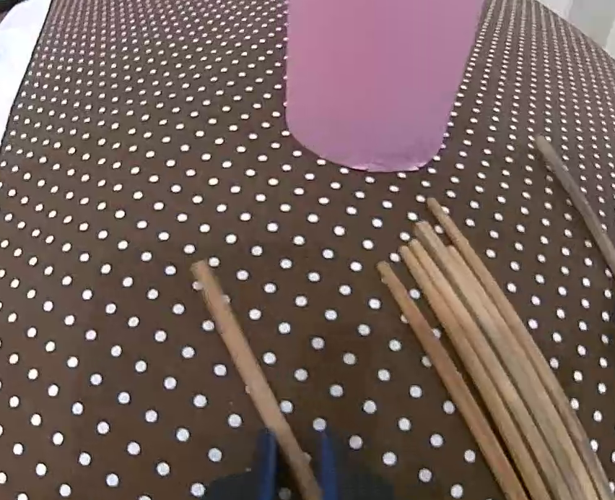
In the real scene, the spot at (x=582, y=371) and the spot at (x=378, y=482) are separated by 9.9 centimeters, point to point.
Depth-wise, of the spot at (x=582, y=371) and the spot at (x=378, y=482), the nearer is the spot at (x=378, y=482).
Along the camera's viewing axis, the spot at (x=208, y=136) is 20.1 centimeters out.
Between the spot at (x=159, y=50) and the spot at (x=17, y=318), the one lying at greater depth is the spot at (x=159, y=50).
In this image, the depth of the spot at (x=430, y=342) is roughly 13.9 centimeters.
